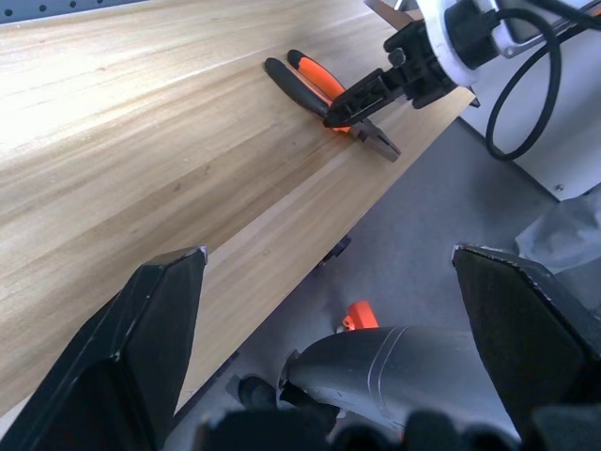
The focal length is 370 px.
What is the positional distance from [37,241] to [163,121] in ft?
0.408

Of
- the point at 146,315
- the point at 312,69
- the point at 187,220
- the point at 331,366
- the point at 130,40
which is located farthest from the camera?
the point at 331,366

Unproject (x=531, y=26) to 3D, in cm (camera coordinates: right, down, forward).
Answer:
(13.9, -12.2, 21.9)

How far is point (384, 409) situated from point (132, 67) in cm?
36.7

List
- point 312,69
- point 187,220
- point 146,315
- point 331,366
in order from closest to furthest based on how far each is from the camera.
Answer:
point 146,315
point 187,220
point 312,69
point 331,366

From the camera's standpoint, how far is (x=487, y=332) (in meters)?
0.086

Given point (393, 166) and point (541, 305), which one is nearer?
point (541, 305)

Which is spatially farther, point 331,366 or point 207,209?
point 331,366

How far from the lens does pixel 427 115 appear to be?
437mm

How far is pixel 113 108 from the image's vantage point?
10.56 inches

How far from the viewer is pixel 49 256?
0.661ft

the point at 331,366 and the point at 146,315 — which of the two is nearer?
the point at 146,315

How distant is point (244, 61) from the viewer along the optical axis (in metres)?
0.357

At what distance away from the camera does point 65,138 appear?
241 millimetres

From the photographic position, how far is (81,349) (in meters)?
0.062

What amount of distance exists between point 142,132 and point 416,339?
0.302 metres

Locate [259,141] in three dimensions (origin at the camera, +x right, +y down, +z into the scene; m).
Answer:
(-0.034, -0.073, 0.308)

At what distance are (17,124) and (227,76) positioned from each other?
17.0cm

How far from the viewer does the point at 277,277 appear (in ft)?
0.815

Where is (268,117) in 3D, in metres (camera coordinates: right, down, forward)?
(-0.029, -0.098, 0.327)

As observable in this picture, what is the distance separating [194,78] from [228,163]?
9.6cm

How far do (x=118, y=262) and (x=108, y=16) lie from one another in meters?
0.237

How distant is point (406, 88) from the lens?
0.283m
